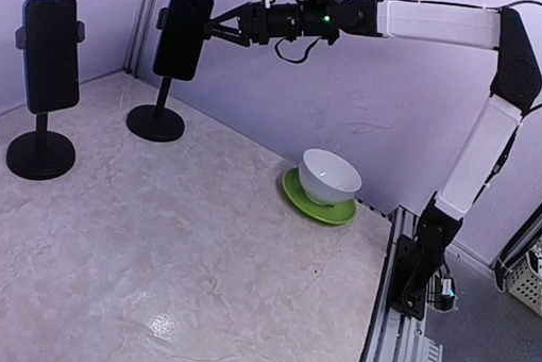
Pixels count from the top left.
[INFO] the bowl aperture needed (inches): 4.2
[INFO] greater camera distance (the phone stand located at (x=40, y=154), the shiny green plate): shiny green plate
